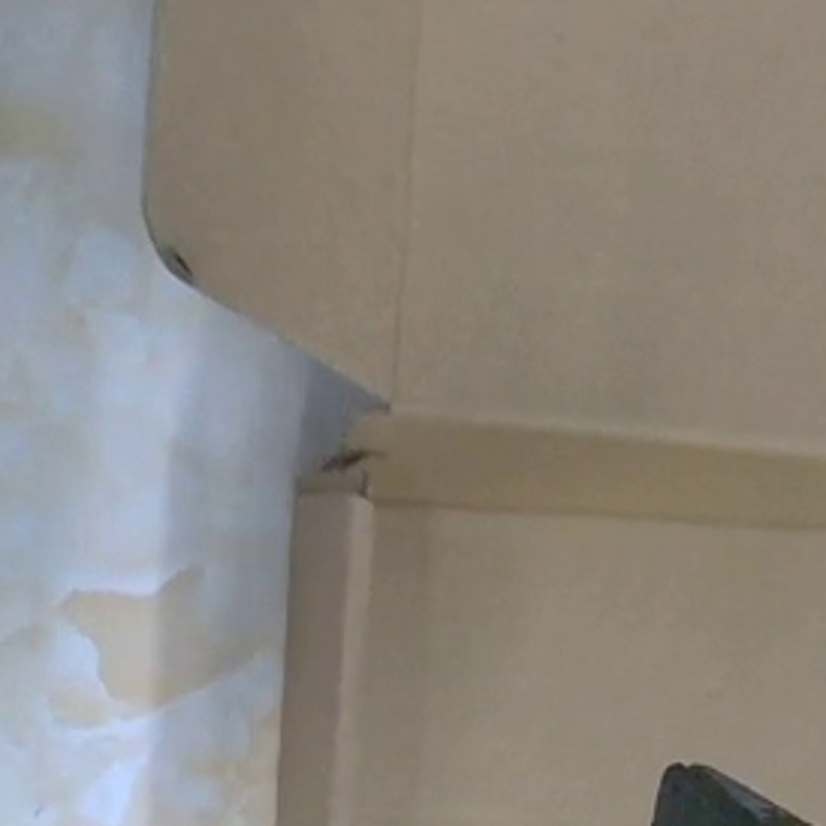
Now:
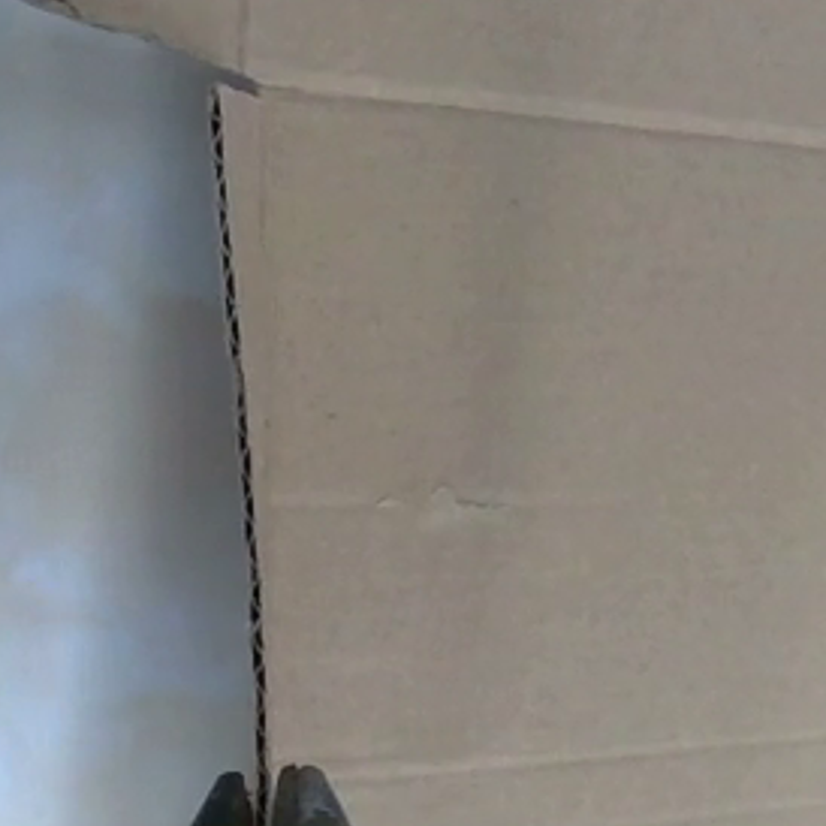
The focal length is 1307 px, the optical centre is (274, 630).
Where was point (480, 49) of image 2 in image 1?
out of view
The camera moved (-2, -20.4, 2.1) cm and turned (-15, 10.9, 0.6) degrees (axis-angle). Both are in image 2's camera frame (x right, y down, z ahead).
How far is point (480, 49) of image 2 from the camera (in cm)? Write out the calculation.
Match in image 1: out of view, so can't triangulate
Depth by eye ≈ 16.8 cm
